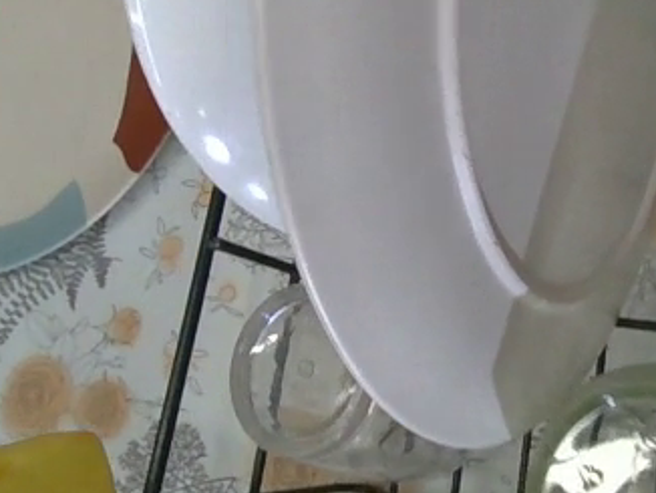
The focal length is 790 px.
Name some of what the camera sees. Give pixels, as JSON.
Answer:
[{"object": "plate", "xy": [415, 27]}, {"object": "clear glass", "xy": [290, 391]}]

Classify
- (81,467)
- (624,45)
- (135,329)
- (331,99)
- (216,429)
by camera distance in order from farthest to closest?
(135,329)
(216,429)
(624,45)
(331,99)
(81,467)

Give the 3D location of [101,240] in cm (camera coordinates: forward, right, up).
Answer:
(43.4, -11.6, 0.4)

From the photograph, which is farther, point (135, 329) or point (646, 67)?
point (135, 329)

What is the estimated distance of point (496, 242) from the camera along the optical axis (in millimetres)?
186

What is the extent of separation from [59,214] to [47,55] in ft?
0.325

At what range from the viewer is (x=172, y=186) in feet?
1.392

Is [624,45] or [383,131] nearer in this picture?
[383,131]

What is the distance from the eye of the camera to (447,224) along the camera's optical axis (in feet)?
0.570

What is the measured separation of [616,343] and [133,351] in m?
0.232

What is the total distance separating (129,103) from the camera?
0.432 m

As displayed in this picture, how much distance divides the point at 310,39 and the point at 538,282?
0.337ft

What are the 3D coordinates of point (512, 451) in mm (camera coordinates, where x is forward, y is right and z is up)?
(326, 76, -84)

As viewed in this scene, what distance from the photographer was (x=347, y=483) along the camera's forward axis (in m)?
0.349

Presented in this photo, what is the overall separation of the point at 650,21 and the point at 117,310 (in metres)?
0.291

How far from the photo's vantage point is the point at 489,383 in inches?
7.93

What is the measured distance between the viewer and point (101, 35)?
452 millimetres

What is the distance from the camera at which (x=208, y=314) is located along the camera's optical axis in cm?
39.8
